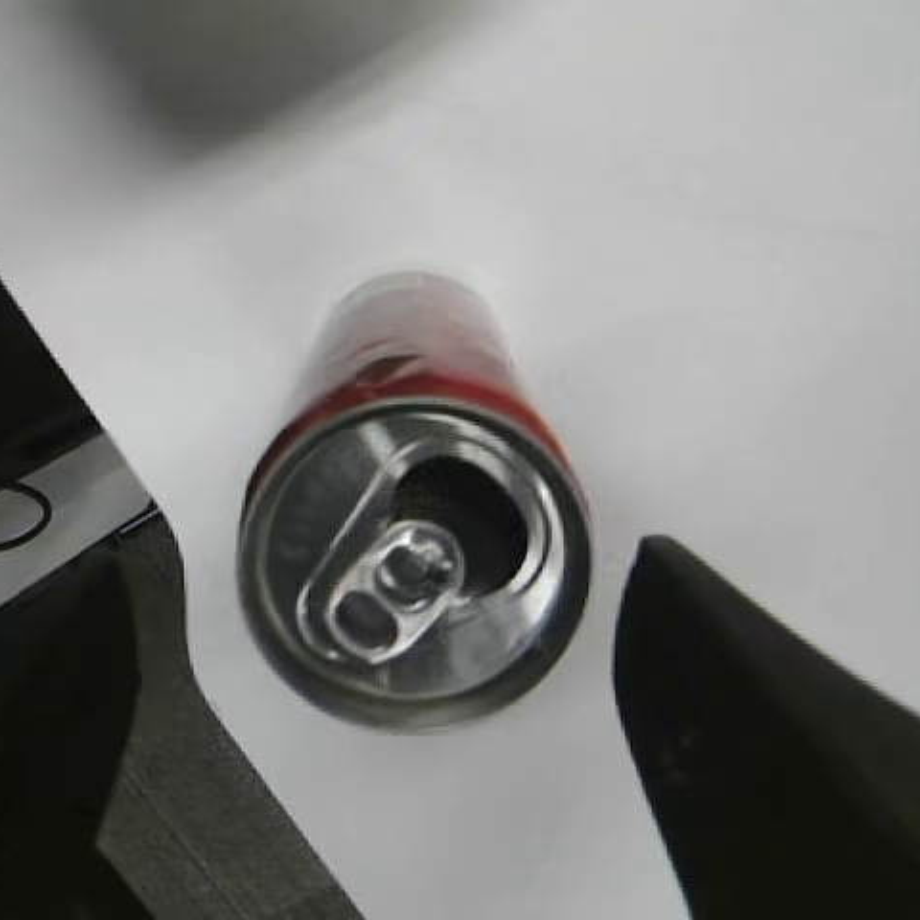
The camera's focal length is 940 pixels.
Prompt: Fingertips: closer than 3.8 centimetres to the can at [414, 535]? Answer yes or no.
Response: yes

